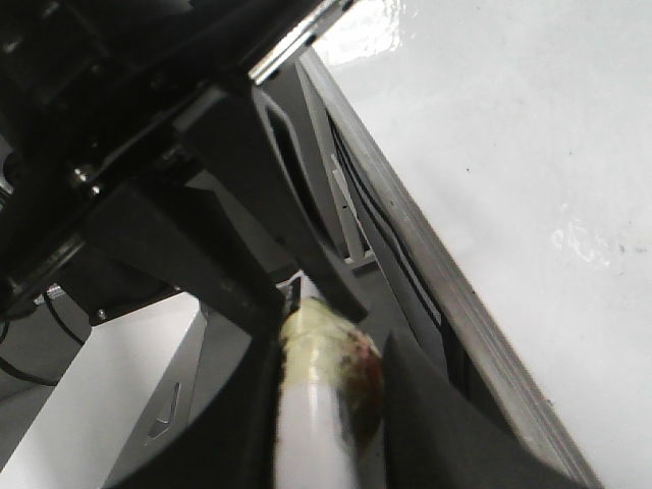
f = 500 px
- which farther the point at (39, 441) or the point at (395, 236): the point at (39, 441)
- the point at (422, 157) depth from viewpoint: 31.8 cm
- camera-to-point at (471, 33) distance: 31.3 cm
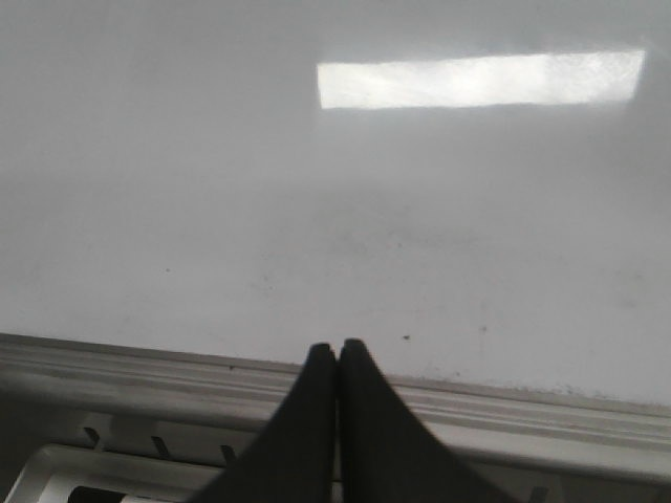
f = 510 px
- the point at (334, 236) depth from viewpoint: 19.4 cm
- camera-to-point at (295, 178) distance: 20.3 cm
